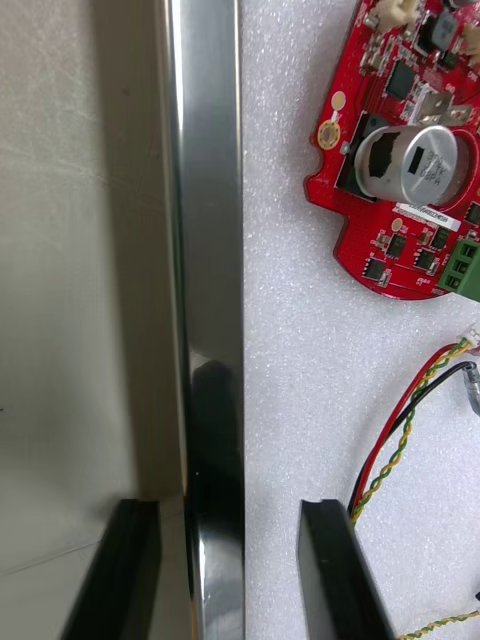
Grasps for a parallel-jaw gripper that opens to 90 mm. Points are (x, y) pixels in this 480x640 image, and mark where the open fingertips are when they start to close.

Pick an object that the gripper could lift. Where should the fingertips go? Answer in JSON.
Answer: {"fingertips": [[381, 244], [389, 80]]}

